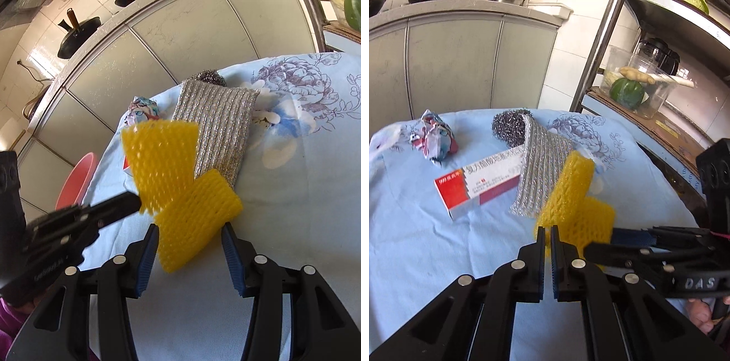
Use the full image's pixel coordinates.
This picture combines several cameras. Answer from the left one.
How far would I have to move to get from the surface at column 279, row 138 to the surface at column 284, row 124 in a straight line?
0.020 m

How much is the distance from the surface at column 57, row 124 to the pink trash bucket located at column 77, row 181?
0.494 m

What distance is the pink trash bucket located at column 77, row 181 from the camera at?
0.482 m

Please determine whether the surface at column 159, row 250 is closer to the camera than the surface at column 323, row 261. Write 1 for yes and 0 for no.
0

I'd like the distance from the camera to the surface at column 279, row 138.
0.139 m

